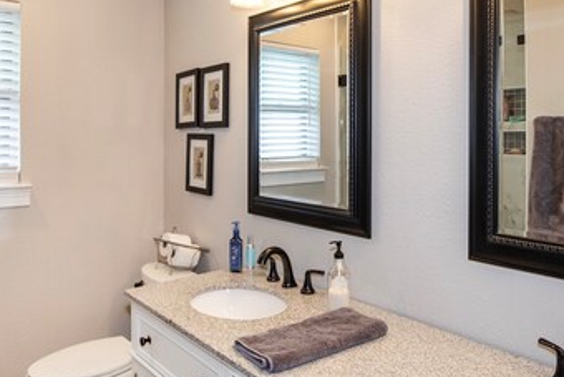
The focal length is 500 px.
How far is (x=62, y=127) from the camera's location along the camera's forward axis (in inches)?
106

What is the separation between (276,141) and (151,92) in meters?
1.19

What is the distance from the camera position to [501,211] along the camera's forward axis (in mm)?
1360

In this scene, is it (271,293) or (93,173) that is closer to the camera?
(271,293)

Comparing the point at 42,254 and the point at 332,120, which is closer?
the point at 332,120

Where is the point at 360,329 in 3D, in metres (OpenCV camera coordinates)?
(0.23, 0.40, 1.47)

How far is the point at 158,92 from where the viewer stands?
301 centimetres

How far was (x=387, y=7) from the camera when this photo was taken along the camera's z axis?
163 cm

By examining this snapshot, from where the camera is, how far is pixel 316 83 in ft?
6.34

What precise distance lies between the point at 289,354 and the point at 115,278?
191 centimetres

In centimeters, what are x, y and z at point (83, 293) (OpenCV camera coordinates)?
(-107, 56, 287)

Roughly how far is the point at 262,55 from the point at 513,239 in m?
1.31

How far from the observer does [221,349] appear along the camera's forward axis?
145 cm

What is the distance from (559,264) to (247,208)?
4.52 feet

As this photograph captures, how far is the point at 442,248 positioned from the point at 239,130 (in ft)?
3.86

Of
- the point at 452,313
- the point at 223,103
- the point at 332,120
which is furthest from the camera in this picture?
the point at 223,103

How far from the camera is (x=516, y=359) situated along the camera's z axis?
1.34 meters

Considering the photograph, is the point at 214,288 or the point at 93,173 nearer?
the point at 214,288

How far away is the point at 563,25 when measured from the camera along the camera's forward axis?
3.99 ft

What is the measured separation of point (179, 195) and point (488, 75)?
198 centimetres

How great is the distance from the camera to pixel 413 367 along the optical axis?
4.25 ft

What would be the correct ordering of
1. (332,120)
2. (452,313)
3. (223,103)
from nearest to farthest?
(452,313) < (332,120) < (223,103)

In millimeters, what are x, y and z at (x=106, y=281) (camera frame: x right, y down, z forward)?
(-972, 508, 2934)
